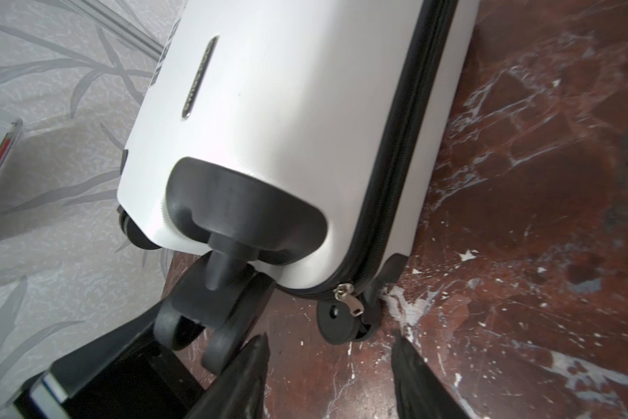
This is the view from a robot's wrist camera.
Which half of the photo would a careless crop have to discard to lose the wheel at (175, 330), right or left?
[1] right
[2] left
[2]
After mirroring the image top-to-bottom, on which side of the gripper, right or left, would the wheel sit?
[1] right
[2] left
[2]
